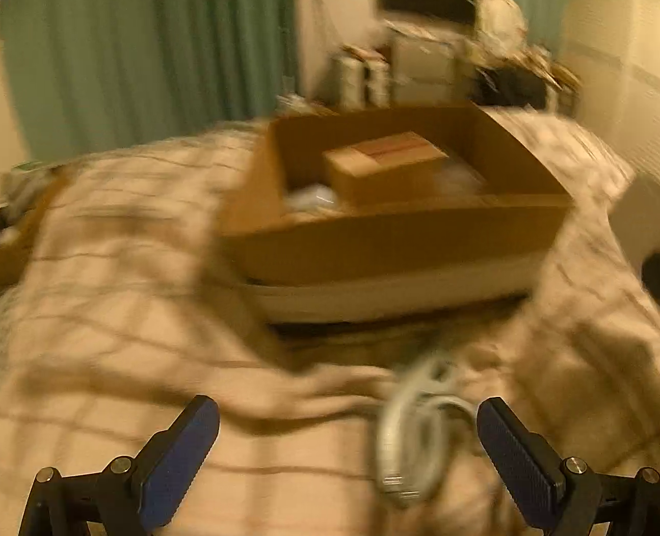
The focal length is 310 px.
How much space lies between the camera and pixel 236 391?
143 millimetres

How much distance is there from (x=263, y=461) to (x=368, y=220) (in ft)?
0.422

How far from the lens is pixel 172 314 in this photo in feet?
0.603

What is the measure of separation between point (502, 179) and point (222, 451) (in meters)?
0.294

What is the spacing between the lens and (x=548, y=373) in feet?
0.497

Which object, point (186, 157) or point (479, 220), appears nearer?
point (479, 220)

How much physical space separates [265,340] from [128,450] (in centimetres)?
12.3

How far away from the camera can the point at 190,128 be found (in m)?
2.031

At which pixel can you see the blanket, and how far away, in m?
(130, 277), 0.213 m

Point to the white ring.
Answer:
[392, 438]

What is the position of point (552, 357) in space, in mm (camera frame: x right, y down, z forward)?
(142, 53, 157)

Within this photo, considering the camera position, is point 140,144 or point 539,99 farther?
point 140,144

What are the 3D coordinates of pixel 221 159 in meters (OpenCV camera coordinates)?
(-0.135, -0.138, 0.359)

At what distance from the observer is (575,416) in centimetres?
12.0

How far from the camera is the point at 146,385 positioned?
13.2cm

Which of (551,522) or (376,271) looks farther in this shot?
(376,271)

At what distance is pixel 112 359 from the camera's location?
0.456 feet

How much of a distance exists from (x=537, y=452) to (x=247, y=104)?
8.100ft

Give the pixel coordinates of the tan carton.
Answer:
[385,165]

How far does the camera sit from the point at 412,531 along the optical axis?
113 millimetres
